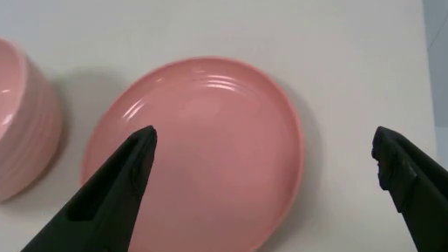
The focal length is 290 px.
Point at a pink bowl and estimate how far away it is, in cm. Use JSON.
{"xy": [20, 137], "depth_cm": 19.0}
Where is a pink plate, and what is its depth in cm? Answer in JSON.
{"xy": [216, 107], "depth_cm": 23.5}
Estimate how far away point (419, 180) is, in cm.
9.1
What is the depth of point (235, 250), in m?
0.188
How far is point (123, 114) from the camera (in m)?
0.254
